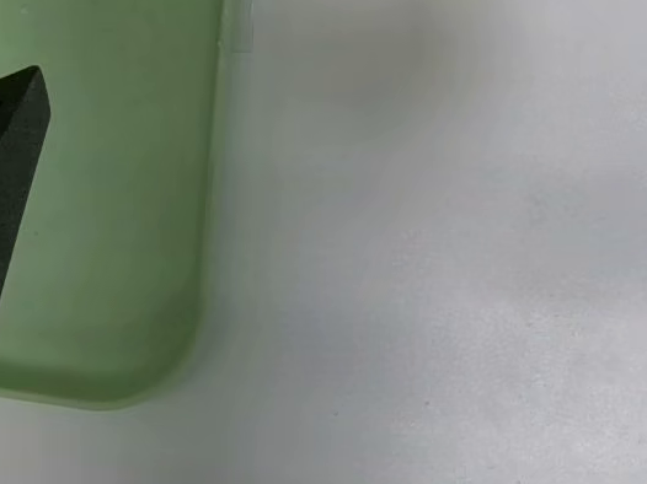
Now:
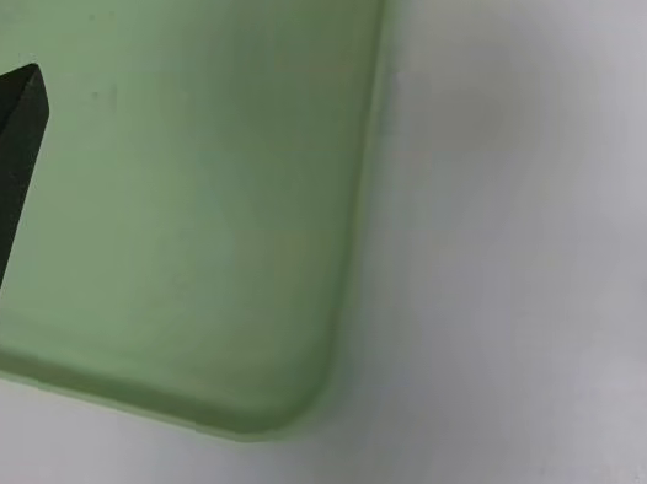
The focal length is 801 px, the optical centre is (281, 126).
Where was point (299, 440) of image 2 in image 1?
[161, 402]
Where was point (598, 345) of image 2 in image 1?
[474, 275]
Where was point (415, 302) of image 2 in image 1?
[280, 243]
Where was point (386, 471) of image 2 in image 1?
[258, 425]
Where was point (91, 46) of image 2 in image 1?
out of view
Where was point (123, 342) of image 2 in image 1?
out of view
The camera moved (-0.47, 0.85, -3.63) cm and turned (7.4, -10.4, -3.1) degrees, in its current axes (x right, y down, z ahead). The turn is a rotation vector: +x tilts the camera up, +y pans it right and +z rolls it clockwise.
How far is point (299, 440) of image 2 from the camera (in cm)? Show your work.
Same point in image 1: (161, 402)
Lens distortion: small
Without the rotation = (161, 402) rotated by (-7.4, 10.4, 3.1) degrees = (287, 516)
Disparity in y = 516 - 440 = 76 px
Pixels from centre = 516 - 126 = 390 px
Depth = (focal length · move down - pixels from centre · move ahead) / disparity = (801 · 0.85 - 390 · (-3.63)) / 76 = (680.85 - (-1415.7)) / 76 = 2096.55 / 76 = 27.6 cm
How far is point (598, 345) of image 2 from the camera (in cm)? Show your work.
Same point in image 1: (474, 275)
Lens distortion: small
Without the rotation = (474, 275) rotated by (-7.4, 10.4, 3.1) degrees = (635, 415)
Disparity in y = 415 - 345 = 70 px
Pixels from centre = 415 - 126 = 289 px
Depth = (focal length · move down - pixels from centre · move ahead) / disparity = (801 · 0.85 - 289 · (-3.63)) / 70 = (680.85 - (-1049.07)) / 70 = 1729.92 / 70 = 24.7 cm
